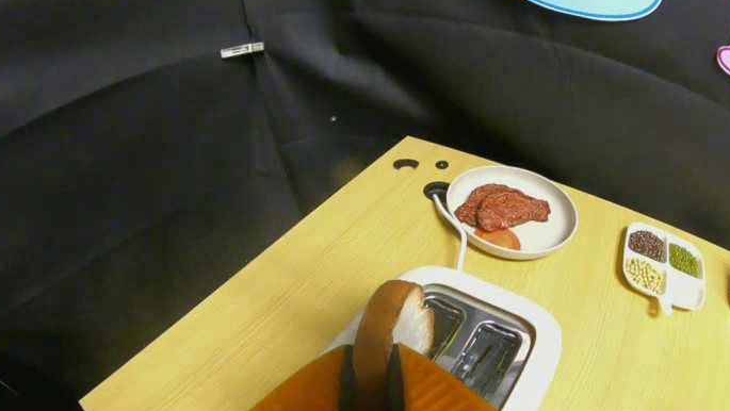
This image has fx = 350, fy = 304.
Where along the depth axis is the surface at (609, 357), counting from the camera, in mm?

287 mm.

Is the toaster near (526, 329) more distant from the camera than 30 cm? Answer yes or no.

No.

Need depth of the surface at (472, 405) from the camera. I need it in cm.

9.0 cm.

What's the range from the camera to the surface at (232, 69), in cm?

68.1 cm.

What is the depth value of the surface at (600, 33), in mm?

397 mm.

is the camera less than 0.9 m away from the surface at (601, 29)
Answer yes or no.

Yes.

